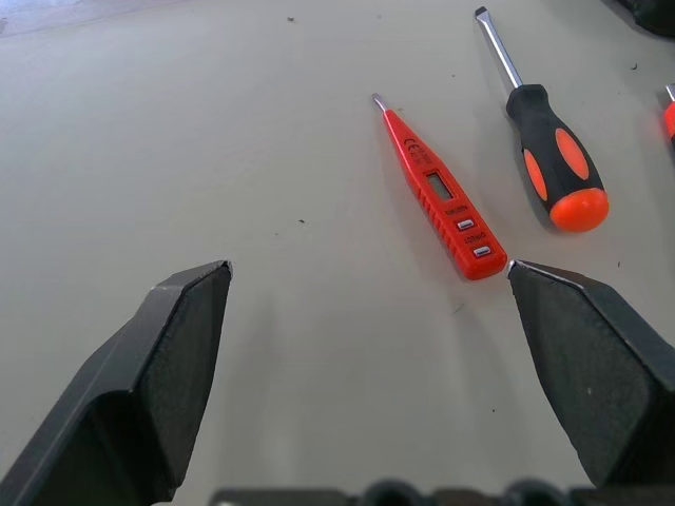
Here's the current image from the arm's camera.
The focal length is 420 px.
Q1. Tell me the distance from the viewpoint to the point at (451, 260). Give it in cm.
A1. It's about 15.5cm away.

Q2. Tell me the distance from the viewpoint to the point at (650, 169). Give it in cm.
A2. It's about 17.2cm away.

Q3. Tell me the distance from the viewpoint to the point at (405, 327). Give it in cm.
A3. It's about 14.4cm away.

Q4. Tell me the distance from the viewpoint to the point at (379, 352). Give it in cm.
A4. It's about 14.0cm away.

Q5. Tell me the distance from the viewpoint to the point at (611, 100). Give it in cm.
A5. It's about 19.3cm away.

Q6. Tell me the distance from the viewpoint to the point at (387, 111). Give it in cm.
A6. It's about 19.0cm away.

